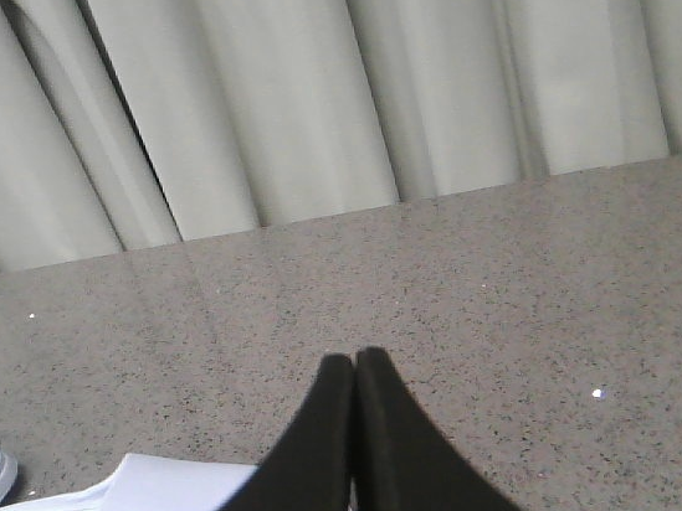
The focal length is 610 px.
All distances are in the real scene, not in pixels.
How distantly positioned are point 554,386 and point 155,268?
44.9 cm

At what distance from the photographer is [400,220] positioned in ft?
2.11

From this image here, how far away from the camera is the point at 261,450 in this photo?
0.40 metres

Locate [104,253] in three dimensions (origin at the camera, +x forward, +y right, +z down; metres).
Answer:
(0.743, -0.283, -0.003)

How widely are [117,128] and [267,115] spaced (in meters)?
0.16

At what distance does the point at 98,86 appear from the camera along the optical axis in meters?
0.64

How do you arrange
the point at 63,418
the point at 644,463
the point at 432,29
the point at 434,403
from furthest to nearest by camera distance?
the point at 432,29 → the point at 63,418 → the point at 434,403 → the point at 644,463

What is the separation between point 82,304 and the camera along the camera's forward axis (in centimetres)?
63.7

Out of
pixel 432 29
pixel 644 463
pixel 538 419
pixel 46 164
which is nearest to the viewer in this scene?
pixel 644 463

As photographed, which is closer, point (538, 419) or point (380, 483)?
point (380, 483)

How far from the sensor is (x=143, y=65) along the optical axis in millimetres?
627

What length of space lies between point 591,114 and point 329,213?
301 mm

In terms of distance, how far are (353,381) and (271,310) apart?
448mm

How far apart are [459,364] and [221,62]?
0.42 metres

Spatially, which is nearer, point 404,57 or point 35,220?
point 404,57

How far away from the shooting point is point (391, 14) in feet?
1.97

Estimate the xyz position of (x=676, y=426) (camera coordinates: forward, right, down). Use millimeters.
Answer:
(337, 184, 94)

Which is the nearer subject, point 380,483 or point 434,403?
point 380,483

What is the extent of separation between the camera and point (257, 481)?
0.244 feet

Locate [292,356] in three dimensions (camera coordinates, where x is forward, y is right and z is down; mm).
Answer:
(474, -37, 78)

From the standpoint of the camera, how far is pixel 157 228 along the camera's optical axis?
72.1 centimetres

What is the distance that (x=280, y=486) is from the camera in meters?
0.07

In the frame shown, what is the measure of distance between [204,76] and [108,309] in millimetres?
260
